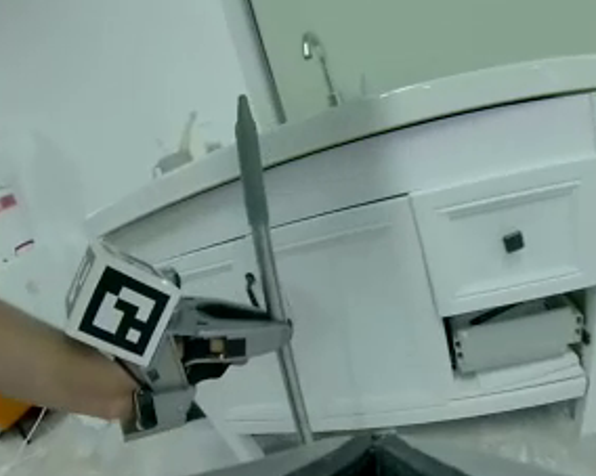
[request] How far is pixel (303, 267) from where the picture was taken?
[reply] 552 mm
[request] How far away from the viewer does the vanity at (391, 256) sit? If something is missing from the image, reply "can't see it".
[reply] 494 mm
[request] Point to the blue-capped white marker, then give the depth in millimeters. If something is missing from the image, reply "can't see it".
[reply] can't see it
